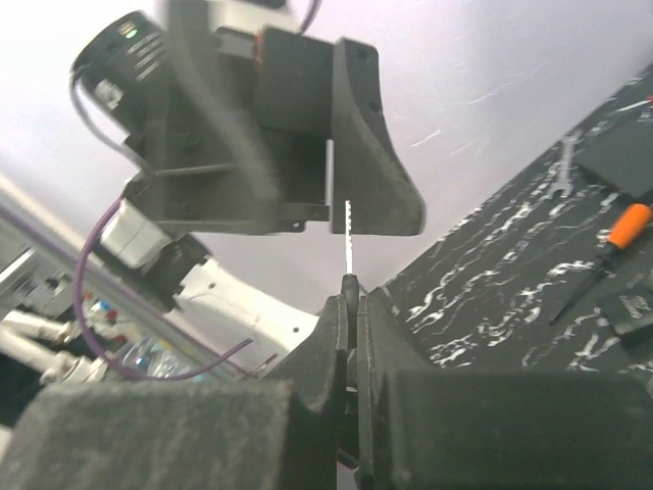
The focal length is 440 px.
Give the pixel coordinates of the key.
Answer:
[347,240]

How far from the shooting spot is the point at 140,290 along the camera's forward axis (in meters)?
0.552

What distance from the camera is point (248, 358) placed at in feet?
2.788

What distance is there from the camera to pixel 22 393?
1222 mm

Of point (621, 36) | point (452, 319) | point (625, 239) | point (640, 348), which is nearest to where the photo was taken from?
point (640, 348)

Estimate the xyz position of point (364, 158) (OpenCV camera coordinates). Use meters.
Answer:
(0.017, -0.039, 0.198)

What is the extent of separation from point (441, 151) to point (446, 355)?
0.381 m

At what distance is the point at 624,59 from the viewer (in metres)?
0.781

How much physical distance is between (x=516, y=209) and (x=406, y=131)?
0.229 metres

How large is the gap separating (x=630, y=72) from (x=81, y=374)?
1.522 metres

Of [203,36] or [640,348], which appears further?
[640,348]

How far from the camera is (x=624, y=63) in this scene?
0.782 meters

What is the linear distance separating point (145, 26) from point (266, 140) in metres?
0.113

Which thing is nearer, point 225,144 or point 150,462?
point 150,462

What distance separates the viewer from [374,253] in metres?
0.830

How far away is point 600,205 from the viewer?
57.8 centimetres

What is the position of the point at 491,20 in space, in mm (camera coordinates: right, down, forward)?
(275, -374, 718)

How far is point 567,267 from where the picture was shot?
54.1cm
